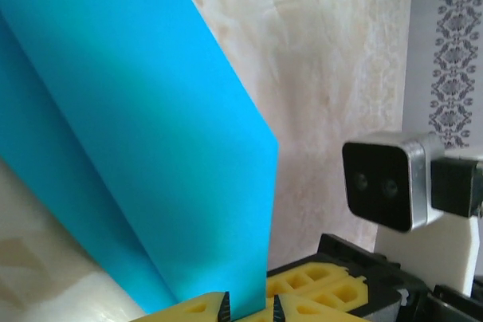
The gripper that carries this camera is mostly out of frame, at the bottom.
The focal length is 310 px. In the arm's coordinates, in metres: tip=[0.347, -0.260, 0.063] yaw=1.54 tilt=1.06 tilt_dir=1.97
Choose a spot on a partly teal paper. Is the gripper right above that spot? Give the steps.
Partly teal paper: pixel (40, 147)
Where the gripper would land: (178, 287)
Gap right in the picture ≈ -0.036 m
Gap up in the picture ≈ 0.048 m
Picture right, in the arm's axes = (cos(yaw), sin(yaw)) = (cos(1.54), sin(1.54)) = (0.031, 1.000)
Picture up, in the arm's axes = (-sin(yaw), cos(yaw)) = (-1.000, 0.031)
Move = gap right × picture right + gap up × picture up = -0.036 × (0.031, 1.000) + 0.048 × (-1.000, 0.031) = (-0.049, -0.035) m
Goal = tip + move = (0.347, -0.260) + (-0.049, -0.035) = (0.298, -0.295) m
Distance to move = √((-0.049)² + (-0.035)²) = 0.060 m
Lined up (within 0.02 m)? 0.060 ≥ 0.02, so no
